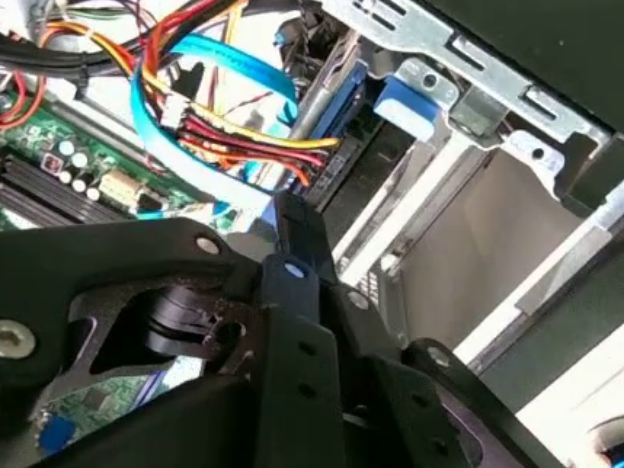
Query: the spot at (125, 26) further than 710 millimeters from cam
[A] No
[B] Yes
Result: A
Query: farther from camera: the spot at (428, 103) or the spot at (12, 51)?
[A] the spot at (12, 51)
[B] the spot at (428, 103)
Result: A
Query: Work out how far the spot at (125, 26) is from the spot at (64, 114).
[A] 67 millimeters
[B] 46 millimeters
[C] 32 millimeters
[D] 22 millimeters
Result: A
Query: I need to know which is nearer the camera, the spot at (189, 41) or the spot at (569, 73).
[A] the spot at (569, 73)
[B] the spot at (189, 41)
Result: A
